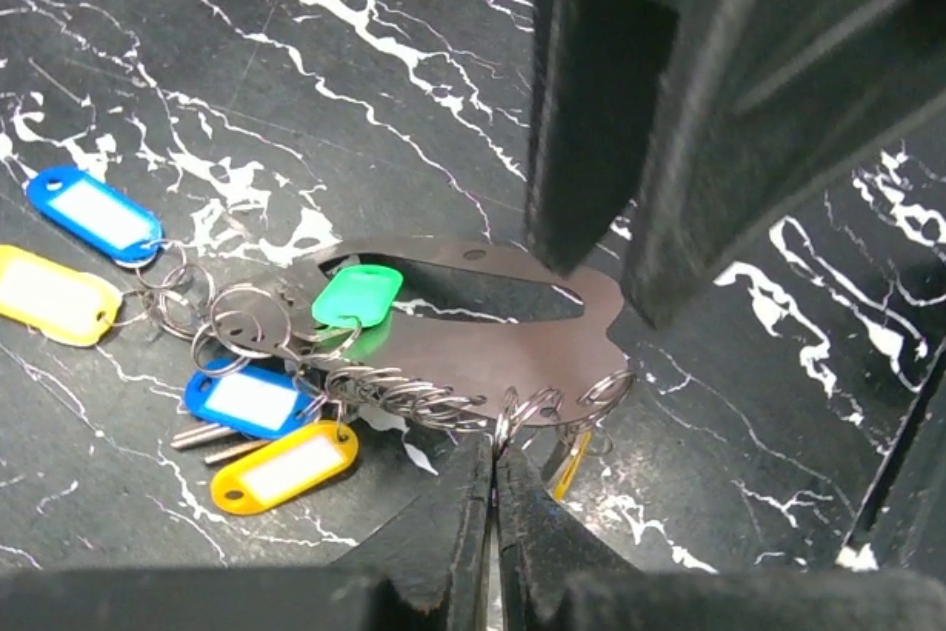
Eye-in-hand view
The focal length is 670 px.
> If the robot collected items in top-down order as shown in the photo, which of the green key seen at 359,294 or the blue-tagged key seen at 68,194 would be collected earlier?
the blue-tagged key
> Cutting a strip off one side of this photo to lose the blue-tagged key seen at 68,194 but keep the green key seen at 359,294, which side should I cut, right or left?
left
> If the blue-tagged key seen at 68,194 and the yellow-tagged key seen at 309,456 swapped places, which way would the yellow-tagged key seen at 309,456 have to move across the image, right or left?
left
> With 12 o'clock as straight ahead, which is closer to the direction of the yellow-tagged key seen at 309,456 for a viewer in front of the camera looking back at it: 3 o'clock or 9 o'clock?
3 o'clock
